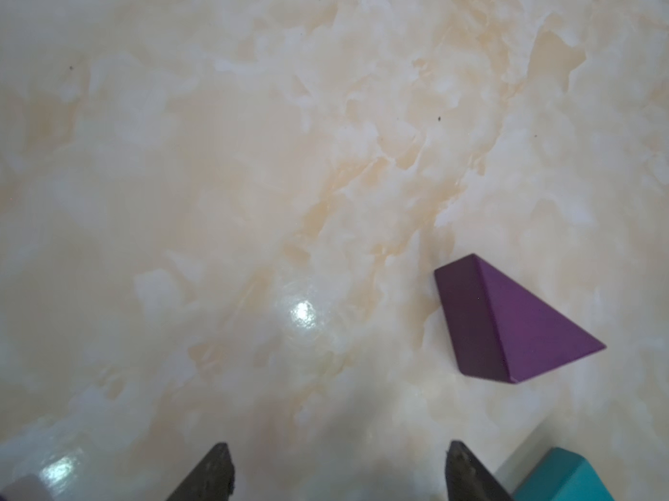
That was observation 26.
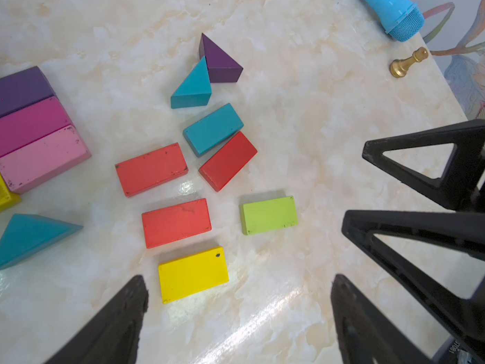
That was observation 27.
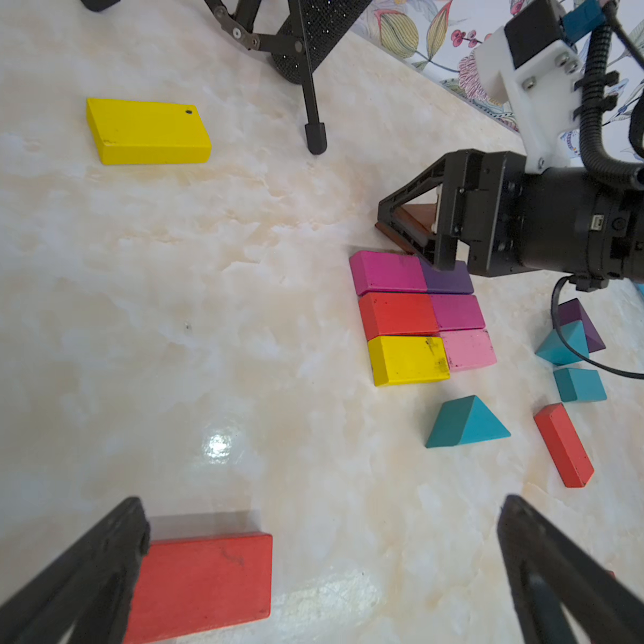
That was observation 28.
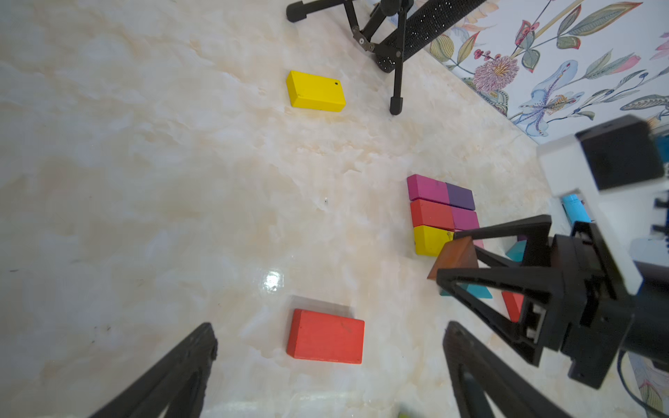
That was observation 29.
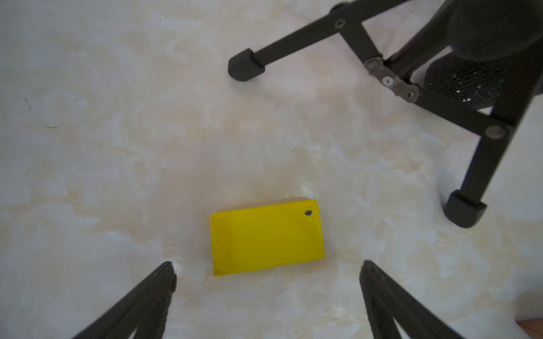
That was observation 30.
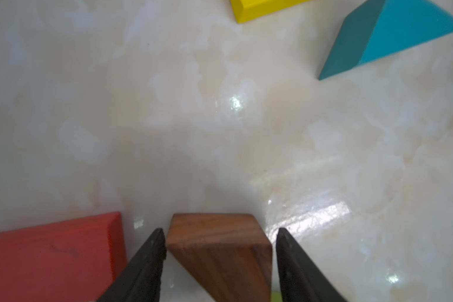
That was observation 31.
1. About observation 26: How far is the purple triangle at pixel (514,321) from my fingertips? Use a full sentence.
The Euclidean distance from the gripper fingertips to the purple triangle at pixel (514,321) is 68mm.
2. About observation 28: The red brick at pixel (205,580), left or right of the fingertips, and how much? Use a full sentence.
The left/right displacement of the red brick at pixel (205,580) relative to the tool tip is 49mm to the left.
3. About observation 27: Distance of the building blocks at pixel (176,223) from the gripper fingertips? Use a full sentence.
The distance separating the building blocks at pixel (176,223) from the fingertips is 136mm.
